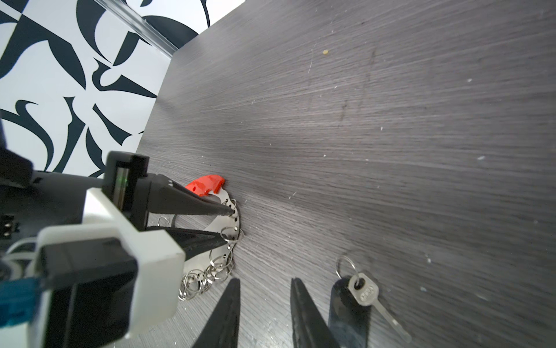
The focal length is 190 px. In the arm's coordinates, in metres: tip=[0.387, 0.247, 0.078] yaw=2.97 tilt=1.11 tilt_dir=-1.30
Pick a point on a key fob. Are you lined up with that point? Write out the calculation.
Key fob: at (350, 315)
Spot straight below the gripper: (320, 285)
Gap right in the picture: about 0.018 m
Gap up in the picture: about -0.016 m
Picture right, in the arm's axes = (cos(yaw), sin(yaw)) = (cos(2.97), sin(2.97)) = (-0.985, 0.171)
Picture up, in the arm's axes = (-sin(yaw), cos(yaw)) = (-0.171, -0.985)
Move = gap right * picture right + gap up * picture up = 0.018 * (-0.985, 0.171) + (-0.016) * (-0.171, -0.985) = (-0.015, 0.019) m
Goal = tip + move = (0.387, 0.247) + (-0.015, 0.019) = (0.372, 0.266) m
Length of the move = sqrt((-0.015)^2 + 0.019^2) = 0.024 m
Lined up (within 0.02 m)? 0.024 >= 0.02, so no
